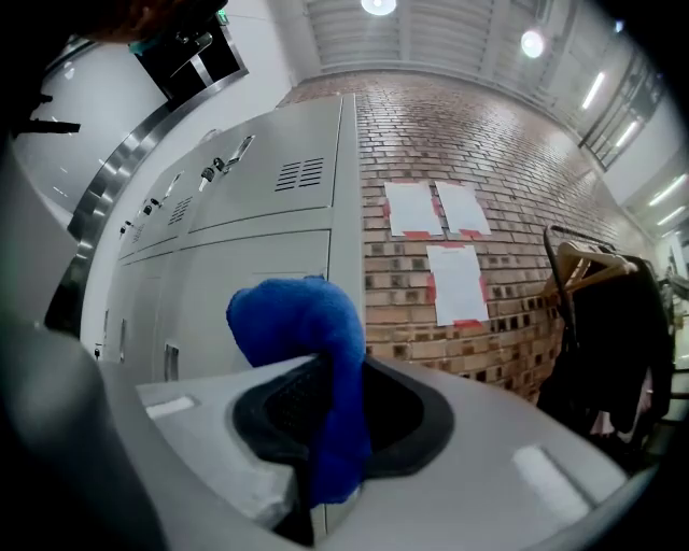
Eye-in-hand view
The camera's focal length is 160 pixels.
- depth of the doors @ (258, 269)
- Close to 16.5 cm.
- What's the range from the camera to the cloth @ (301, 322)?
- Somewhere near 10.5 cm.
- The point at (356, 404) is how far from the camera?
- It's 8.9 cm away.
